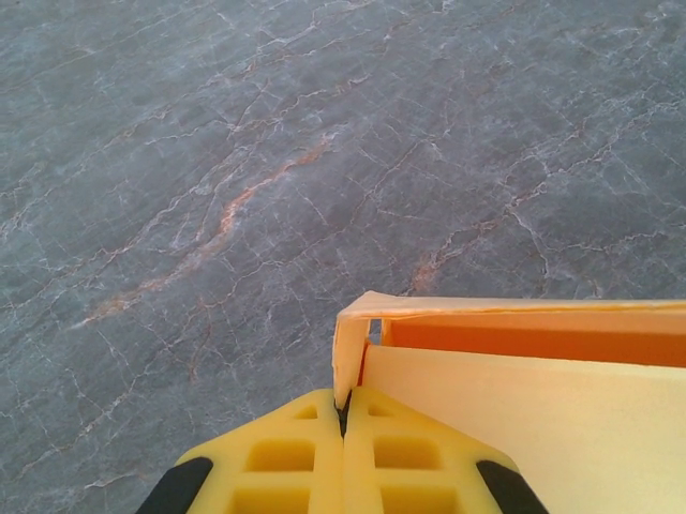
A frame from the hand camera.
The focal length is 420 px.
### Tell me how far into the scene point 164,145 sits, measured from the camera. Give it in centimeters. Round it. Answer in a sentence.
Point 164,145 lies at roughly 27 centimeters from the camera.

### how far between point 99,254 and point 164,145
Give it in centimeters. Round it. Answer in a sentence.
A string stretched from point 99,254 to point 164,145 would measure 8 centimeters.

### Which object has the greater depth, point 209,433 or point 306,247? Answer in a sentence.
Given point 209,433 and point 306,247, the farther one from the lens is point 306,247.

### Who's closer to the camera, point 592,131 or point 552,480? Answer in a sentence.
From the camera's viewpoint, the closer of point 592,131 and point 552,480 is point 552,480.

